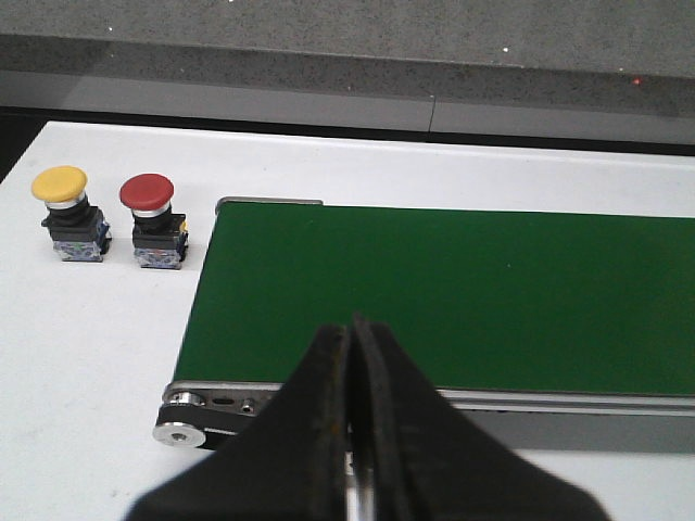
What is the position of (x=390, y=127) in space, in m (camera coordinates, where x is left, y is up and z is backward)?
(-0.046, 0.118, -0.578)

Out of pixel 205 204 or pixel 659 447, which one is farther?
pixel 205 204

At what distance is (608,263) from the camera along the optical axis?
1.228 feet

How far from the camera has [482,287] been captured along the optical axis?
0.355 metres

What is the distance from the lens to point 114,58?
0.530 meters

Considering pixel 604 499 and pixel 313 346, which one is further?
pixel 604 499

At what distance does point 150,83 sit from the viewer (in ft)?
1.808

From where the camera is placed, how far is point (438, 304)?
0.343 m

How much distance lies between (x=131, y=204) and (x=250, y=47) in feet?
0.698

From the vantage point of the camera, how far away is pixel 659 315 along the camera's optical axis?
34.4cm

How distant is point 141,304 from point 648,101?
50.9cm

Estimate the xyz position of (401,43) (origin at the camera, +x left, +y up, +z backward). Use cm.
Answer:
(-5.3, 19.2, -53.3)

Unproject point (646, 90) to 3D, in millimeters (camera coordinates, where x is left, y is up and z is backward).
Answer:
(-290, 142, -523)

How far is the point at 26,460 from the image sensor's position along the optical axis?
329mm

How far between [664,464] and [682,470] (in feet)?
0.037

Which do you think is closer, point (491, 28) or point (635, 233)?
point (635, 233)

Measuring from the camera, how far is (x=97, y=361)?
1.243 feet

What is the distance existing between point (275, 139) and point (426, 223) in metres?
0.246

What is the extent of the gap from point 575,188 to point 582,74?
11.0 cm

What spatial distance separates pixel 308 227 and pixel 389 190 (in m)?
0.159

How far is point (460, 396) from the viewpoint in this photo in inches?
11.88

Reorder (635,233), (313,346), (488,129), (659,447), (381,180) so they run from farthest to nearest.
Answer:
1. (488,129)
2. (381,180)
3. (635,233)
4. (659,447)
5. (313,346)

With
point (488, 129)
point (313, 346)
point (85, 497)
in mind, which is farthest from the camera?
point (488, 129)
